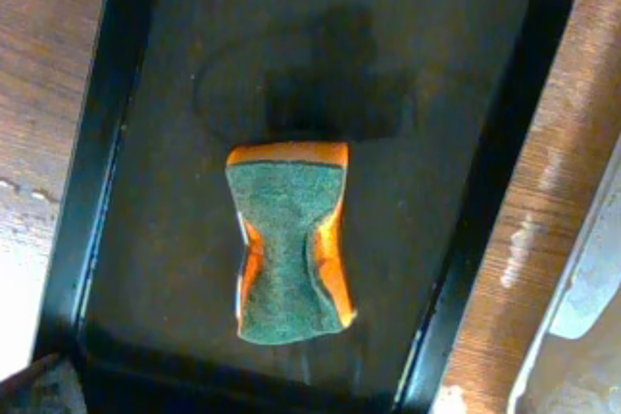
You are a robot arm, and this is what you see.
pointing at the black tray at (x=331, y=10): required horizontal and vertical move
A) left 3.0 centimeters, up 0.7 centimeters
B) right 3.0 centimeters, up 0.7 centimeters
=> A) left 3.0 centimeters, up 0.7 centimeters
Still short of the sponge at (x=285, y=176) after the jaws advance 10 centimeters straight ahead?
A) Yes
B) No
=> A) Yes
Operator question: is the sponge at (x=285, y=176) on the right of the gripper?
A) Yes
B) No
=> B) No
How far must the jaws travel forward to reach the level of the black tray at (x=331, y=10)?
A) 5.9 centimeters
B) 23.0 centimeters
C) 11.7 centimeters
=> B) 23.0 centimeters
